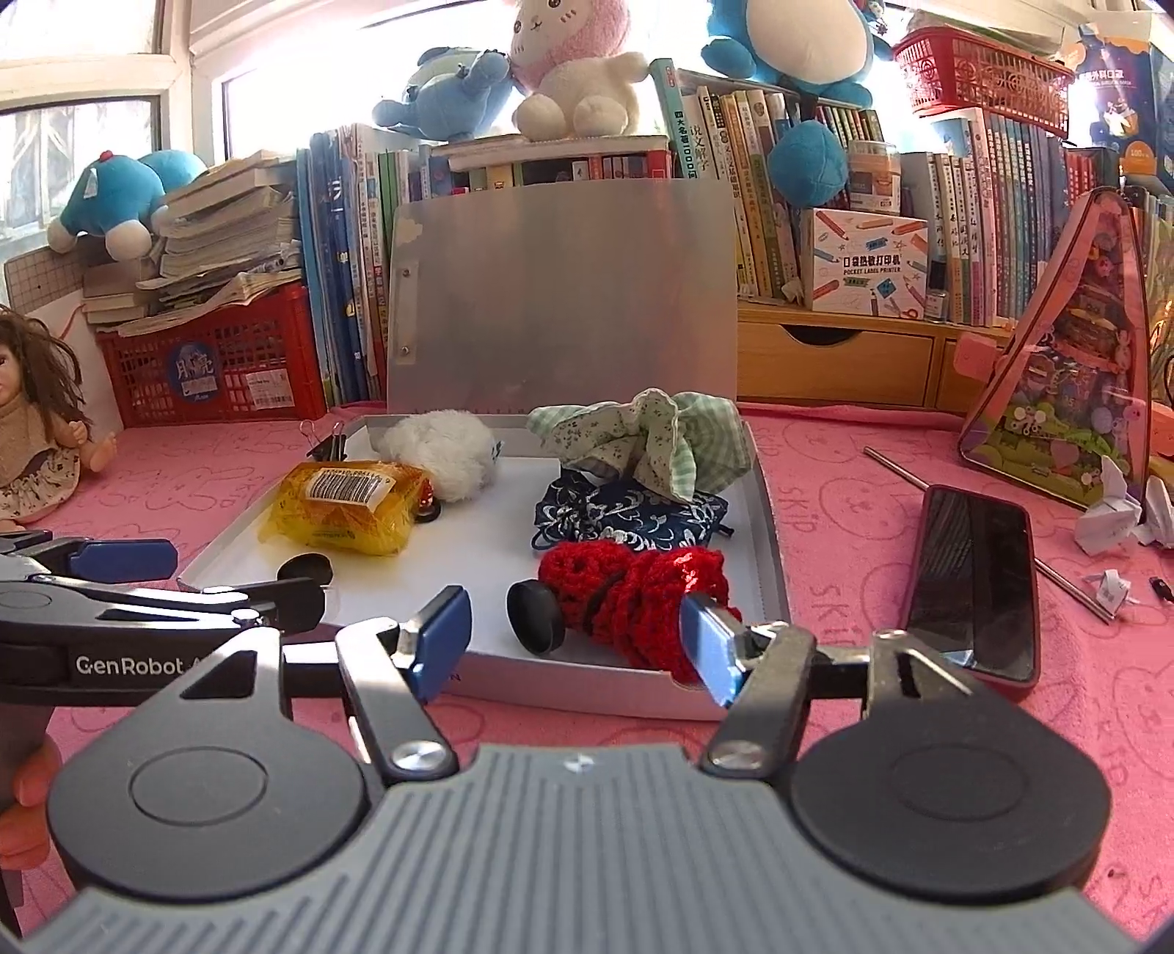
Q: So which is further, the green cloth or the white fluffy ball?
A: The white fluffy ball
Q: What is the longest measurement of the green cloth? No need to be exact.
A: Approximately 12 cm
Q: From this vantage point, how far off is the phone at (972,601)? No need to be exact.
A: Approximately 22 cm
